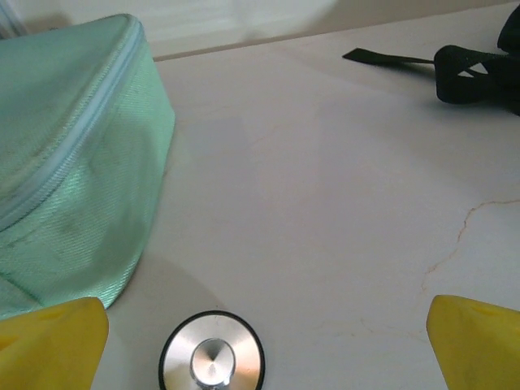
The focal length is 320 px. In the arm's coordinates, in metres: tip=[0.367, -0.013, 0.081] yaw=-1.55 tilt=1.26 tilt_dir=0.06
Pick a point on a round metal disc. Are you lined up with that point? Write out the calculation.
Round metal disc: at (213, 357)
Going straight down, the gripper lands at: (287, 380)
Gap right in the image: about -0.032 m
Gap up in the image: about 0.007 m
Image right, in the arm's axes = (cos(yaw), sin(yaw)) = (cos(-1.55), sin(-1.55)) = (0.021, -1.000)
Image up, in the arm's axes = (-sin(yaw), cos(yaw)) = (1.000, 0.021)
Move = gap right * image right + gap up * image up = -0.032 * (0.021, -1.000) + 0.007 * (1.000, 0.021) = (0.006, 0.032) m
Target = tip + move = (0.367, -0.013) + (0.006, 0.032) = (0.373, 0.019) m
Length of the move = sqrt(0.006^2 + 0.032^2) = 0.033 m
Lined up (within 0.02 m)? 0.033 >= 0.02, so no
